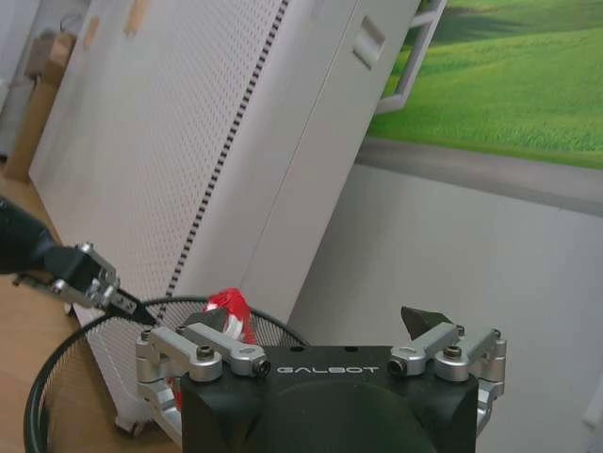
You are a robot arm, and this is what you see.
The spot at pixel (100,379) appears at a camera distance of 31.1 inches.
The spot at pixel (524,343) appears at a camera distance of 27.7 inches.
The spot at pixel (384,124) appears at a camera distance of 42.0 inches.
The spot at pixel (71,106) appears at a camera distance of 70.2 inches.
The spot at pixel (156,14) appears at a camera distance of 45.6 inches.
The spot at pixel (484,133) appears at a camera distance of 33.7 inches.
